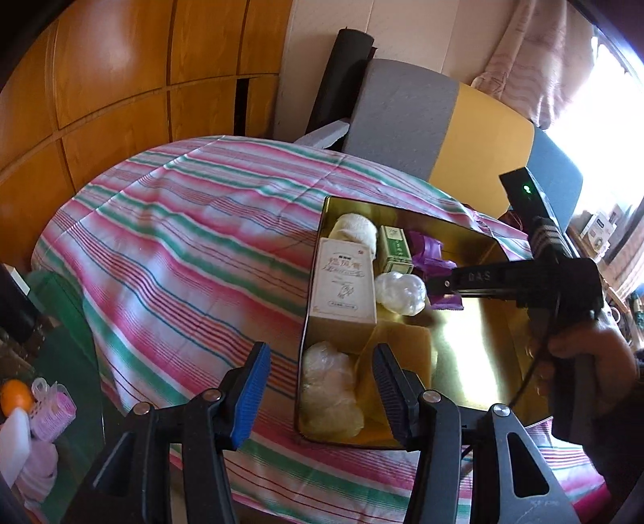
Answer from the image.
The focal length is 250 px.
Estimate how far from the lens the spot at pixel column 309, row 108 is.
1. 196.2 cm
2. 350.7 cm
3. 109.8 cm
3
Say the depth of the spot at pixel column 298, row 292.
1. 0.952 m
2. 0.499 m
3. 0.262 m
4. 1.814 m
3
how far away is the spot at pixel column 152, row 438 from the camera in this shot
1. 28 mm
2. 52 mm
2
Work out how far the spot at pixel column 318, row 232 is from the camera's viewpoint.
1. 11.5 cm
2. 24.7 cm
2
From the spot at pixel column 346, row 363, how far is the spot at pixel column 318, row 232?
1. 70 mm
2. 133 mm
2
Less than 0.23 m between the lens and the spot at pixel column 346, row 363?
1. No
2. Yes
2
